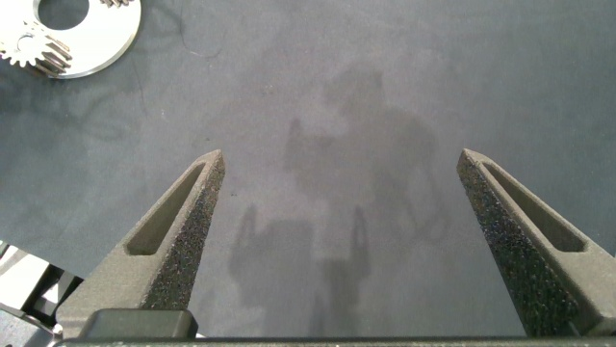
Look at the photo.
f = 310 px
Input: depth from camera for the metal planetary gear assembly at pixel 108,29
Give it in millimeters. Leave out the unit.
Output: 297
